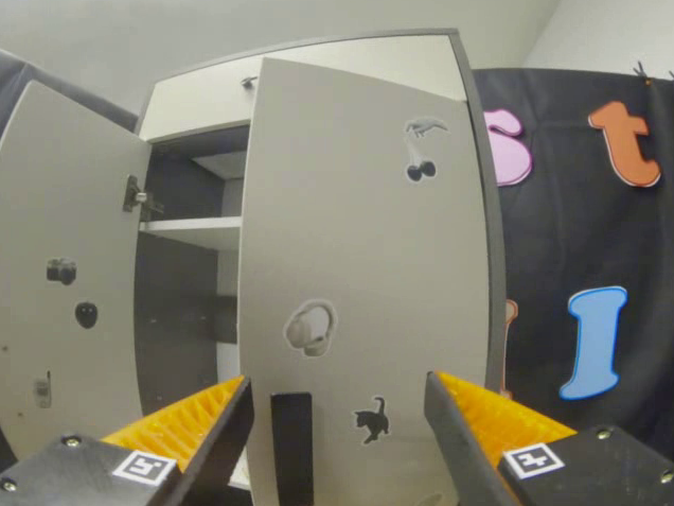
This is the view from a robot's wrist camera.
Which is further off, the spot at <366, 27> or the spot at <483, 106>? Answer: The spot at <366, 27>.
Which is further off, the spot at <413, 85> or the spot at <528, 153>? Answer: The spot at <528, 153>.
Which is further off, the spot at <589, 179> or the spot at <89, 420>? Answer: The spot at <589, 179>.
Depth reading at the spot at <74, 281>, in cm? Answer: 32.5 cm.
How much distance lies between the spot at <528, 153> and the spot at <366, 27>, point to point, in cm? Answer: 169.2 cm.
